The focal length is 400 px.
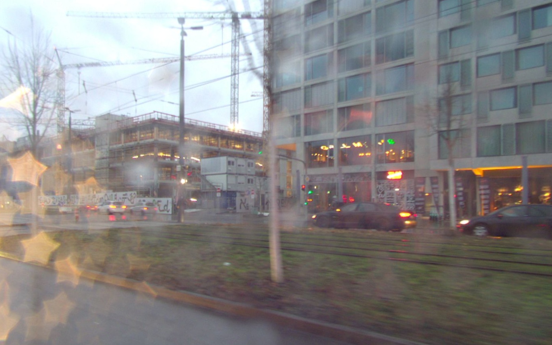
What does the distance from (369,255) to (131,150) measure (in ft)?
229

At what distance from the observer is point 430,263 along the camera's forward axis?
332 inches

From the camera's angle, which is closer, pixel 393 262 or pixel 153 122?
pixel 393 262

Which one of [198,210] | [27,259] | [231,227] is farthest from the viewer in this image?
[198,210]

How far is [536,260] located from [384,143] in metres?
32.7

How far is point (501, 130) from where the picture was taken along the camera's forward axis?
110ft

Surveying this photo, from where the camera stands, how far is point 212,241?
42.9 feet

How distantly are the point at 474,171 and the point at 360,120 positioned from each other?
40.4 ft

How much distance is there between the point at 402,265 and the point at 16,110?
41.2 ft

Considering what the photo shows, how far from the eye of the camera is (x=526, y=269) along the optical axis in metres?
7.79

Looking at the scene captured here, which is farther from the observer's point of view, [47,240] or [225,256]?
[47,240]

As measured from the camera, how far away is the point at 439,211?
34.5m

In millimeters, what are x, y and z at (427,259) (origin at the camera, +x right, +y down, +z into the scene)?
(3266, 1860, 8988)

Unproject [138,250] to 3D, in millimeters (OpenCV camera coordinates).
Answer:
(-3800, 2092, 10712)

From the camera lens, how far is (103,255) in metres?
9.62

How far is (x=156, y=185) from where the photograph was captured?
234 ft

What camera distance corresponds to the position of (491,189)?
27.1 m

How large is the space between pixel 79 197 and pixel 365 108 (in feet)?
185

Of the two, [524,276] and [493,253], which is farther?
[493,253]

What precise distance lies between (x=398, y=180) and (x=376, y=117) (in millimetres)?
6632

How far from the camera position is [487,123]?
1339 inches

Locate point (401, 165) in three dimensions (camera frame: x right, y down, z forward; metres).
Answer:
(11.94, -0.61, 39.83)

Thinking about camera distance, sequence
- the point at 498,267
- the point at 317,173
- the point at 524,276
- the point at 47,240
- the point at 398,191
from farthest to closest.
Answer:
1. the point at 317,173
2. the point at 398,191
3. the point at 47,240
4. the point at 498,267
5. the point at 524,276
